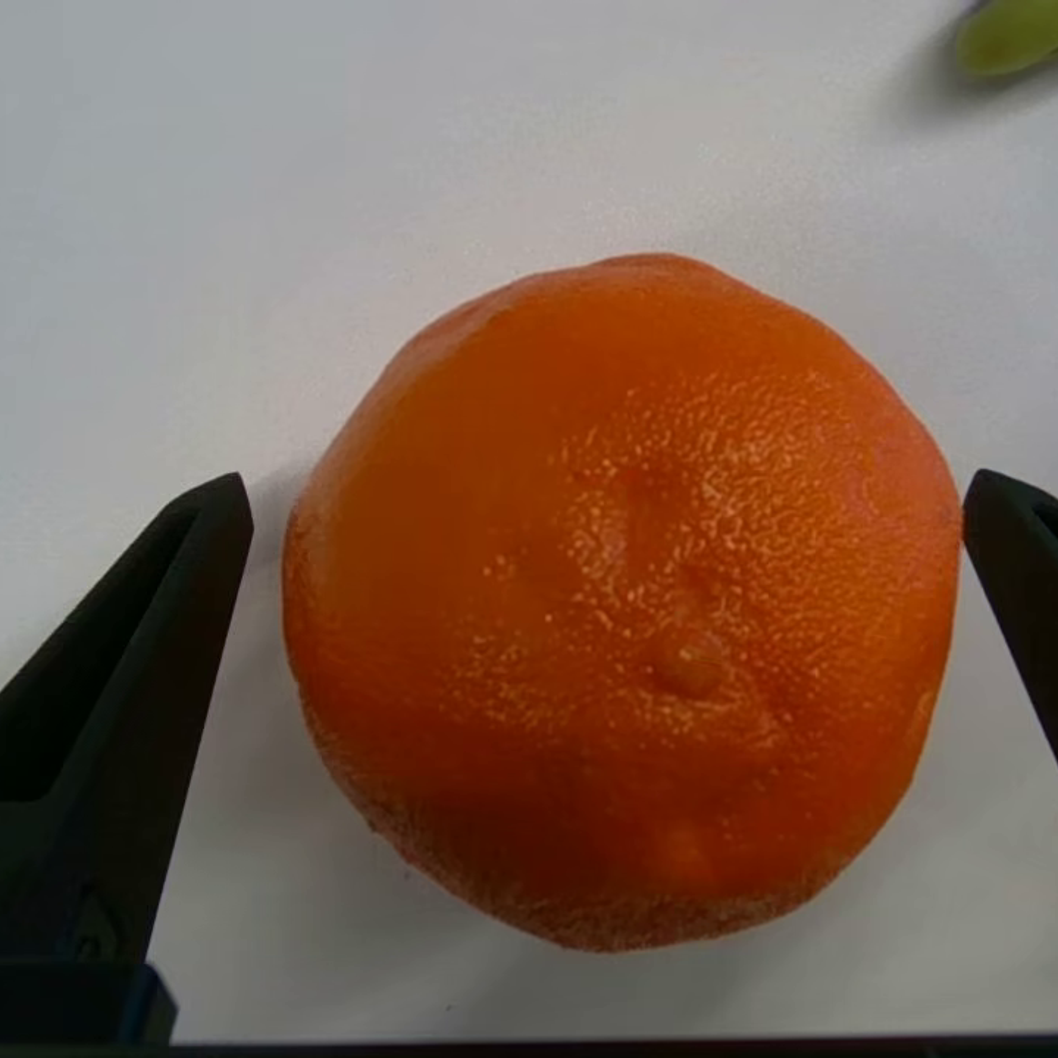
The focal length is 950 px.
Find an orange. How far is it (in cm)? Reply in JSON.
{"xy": [622, 534], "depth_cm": 7.7}
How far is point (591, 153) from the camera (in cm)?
15.2
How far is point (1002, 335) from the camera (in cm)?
16.4
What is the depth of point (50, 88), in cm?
13.8
